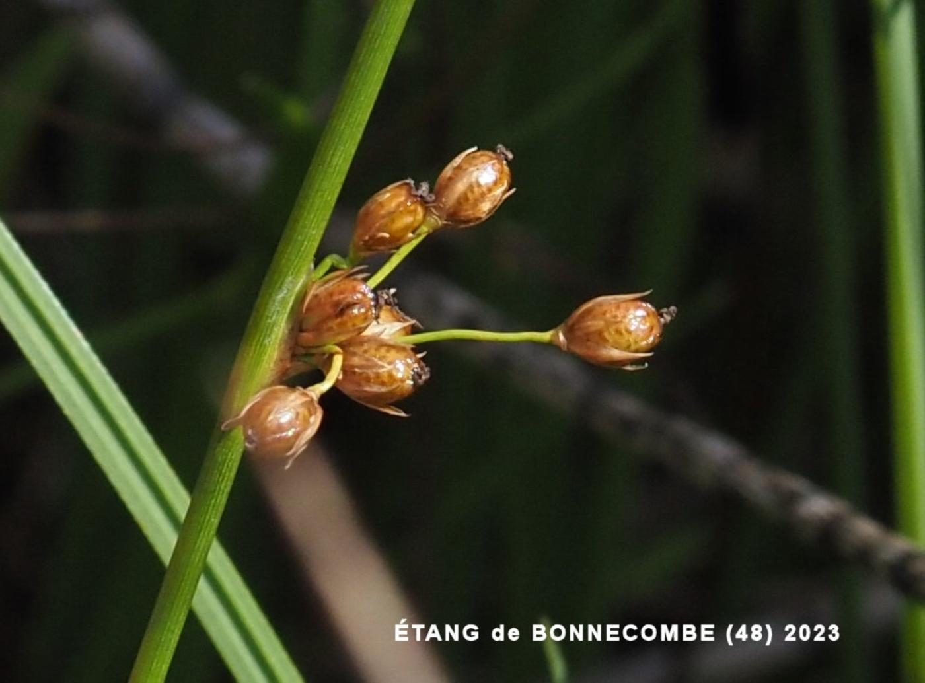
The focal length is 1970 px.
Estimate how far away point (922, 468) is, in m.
0.069
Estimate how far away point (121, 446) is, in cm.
5.3
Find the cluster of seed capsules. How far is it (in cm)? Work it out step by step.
Pixel: (388, 333)
Edges: (222, 426), (647, 293)
Apparent size = sqrt((647 - 222)^2 + (426 - 293)^2) = 445 px
True size ≈ 1.1 cm
Distance from the camera = focal length * true size / apparent size = 1970 * 1.1 / 445 = 4.9 cm
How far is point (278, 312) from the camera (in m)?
0.047
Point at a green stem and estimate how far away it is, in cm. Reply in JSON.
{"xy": [476, 337], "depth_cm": 5.0}
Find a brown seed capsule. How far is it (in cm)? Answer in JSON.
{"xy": [614, 330], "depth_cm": 5.3}
